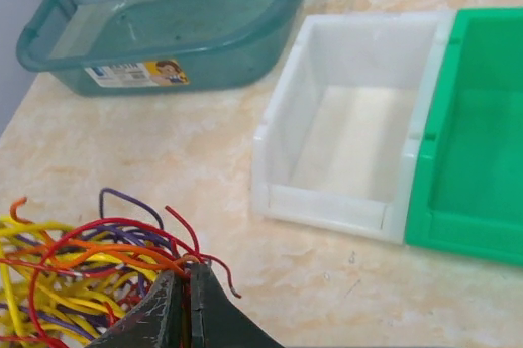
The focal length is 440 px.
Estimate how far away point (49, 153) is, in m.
0.561
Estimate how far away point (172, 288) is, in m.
0.114
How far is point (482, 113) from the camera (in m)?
0.366
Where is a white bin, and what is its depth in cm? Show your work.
Position in the image: (337, 136)
Opposite edges: (319, 226), (369, 13)
Size in pixels = √((369 - 319)² + (226 - 13)²) = 219 px
Real size ≈ 18.7 cm
Distance from the camera = focal length · real size / size in pixels = 440 · 18.7 / 219 = 37.6 cm
